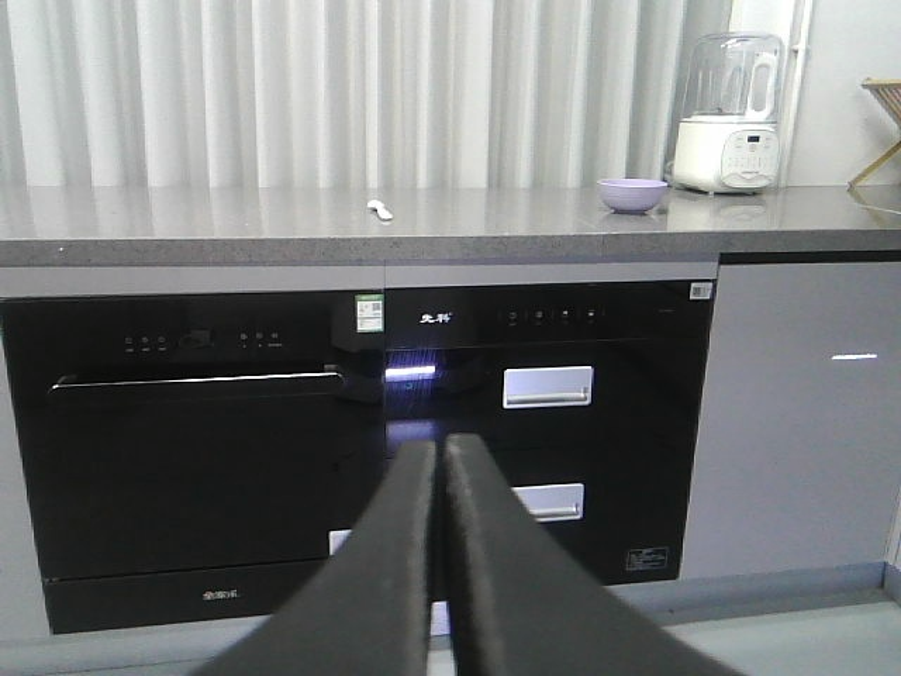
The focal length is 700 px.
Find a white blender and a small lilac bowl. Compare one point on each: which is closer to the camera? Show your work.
White blender: at (727, 147), depth ≈ 157.4 cm
Small lilac bowl: at (627, 196), depth ≈ 131.2 cm
Comparison: 131.2 < 157.4
Answer: small lilac bowl
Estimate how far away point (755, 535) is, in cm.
139.2
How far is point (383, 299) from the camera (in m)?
1.122
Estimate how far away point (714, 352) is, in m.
1.254
